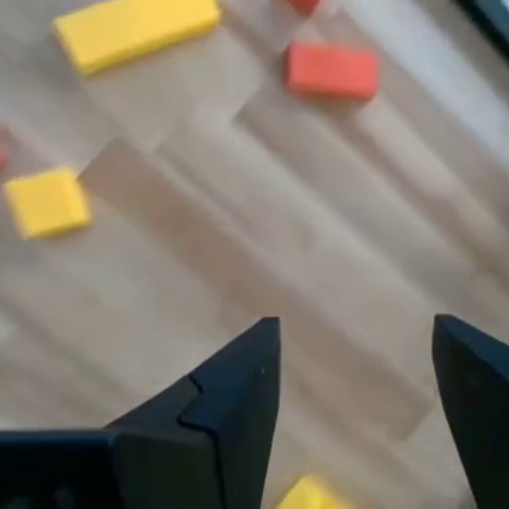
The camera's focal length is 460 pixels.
Q: Where does the long yellow block at 116,30 sit, left or right, with respect to the gripper?
A: Left.
Q: What depth would a depth sensor at the camera report for the long yellow block at 116,30? Round it.
A: 10 inches.
